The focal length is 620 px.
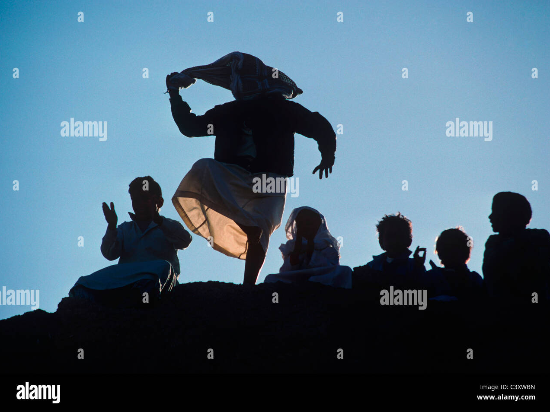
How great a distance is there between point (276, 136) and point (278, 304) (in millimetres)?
1906

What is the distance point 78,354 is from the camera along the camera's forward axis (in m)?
5.26

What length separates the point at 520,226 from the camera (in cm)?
566

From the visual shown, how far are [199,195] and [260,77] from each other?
1.53 m

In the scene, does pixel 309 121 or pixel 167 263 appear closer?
pixel 167 263

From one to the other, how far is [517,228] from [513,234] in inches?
2.5

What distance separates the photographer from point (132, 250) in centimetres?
630

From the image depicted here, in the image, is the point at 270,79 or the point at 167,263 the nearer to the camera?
the point at 167,263

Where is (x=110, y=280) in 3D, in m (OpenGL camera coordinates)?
(-1.53, -0.70, -5.73)

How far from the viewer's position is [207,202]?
636 cm

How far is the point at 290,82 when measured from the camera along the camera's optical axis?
7.06m

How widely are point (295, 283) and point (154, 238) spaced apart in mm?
1520

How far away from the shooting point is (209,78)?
22.9 ft

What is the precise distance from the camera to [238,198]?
21.1 ft

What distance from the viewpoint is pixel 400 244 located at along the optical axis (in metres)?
6.54

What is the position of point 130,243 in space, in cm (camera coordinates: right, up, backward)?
(-148, -39, -631)

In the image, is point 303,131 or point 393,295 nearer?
point 393,295

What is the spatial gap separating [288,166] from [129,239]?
6.08ft

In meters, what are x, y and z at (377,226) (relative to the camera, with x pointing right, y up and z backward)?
(1.16, -0.24, -6.98)

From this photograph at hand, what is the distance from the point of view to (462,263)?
6.42m

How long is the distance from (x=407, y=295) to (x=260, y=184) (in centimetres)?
187
